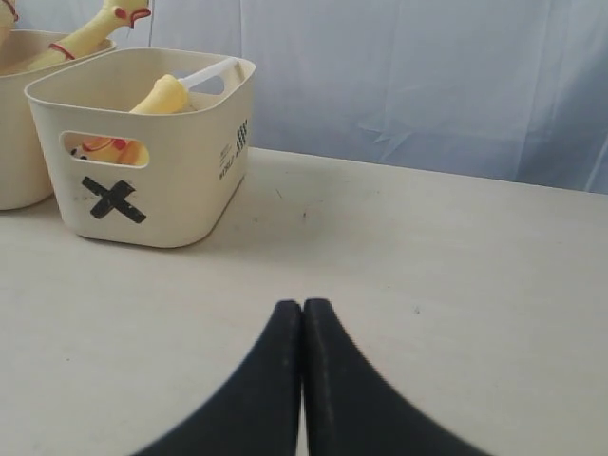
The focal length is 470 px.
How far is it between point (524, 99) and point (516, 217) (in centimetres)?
24.8

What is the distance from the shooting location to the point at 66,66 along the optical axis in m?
0.509

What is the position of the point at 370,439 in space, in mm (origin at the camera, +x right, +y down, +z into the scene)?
(9, 30, 61)

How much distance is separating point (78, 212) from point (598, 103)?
0.715 m

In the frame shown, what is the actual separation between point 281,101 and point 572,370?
596mm

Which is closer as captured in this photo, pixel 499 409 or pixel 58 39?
pixel 499 409

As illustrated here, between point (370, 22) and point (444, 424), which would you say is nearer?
point (444, 424)

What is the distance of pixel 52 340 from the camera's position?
0.356 m

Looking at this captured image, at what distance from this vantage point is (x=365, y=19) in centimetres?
72.1

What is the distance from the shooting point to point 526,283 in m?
0.453

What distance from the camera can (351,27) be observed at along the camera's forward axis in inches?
28.73

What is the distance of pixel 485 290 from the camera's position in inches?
17.34

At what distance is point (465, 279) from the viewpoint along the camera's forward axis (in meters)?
0.452

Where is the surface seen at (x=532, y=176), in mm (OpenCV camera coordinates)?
(374, -52, 768)

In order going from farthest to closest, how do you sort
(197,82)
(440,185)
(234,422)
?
(440,185) > (197,82) > (234,422)

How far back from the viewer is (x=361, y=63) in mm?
750

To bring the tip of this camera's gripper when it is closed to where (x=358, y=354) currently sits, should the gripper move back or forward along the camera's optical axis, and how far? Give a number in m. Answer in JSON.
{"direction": "back", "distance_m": 0.031}

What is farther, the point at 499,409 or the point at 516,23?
the point at 516,23

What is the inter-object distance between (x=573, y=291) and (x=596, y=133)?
1.254 feet

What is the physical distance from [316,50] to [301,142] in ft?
0.517

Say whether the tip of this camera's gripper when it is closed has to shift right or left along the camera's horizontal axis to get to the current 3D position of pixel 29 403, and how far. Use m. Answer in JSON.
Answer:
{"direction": "left", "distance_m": 0.178}

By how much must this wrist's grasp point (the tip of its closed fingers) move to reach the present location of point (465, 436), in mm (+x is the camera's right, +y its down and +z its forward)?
(107, 117, 188)

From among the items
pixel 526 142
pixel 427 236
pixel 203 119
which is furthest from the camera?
pixel 526 142

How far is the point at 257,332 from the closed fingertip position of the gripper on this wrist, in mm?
268

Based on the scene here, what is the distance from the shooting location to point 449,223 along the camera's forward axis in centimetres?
54.2

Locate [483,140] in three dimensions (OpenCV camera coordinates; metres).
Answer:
(0.292, -0.110, 0.760)

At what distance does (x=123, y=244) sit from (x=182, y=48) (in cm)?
46.7
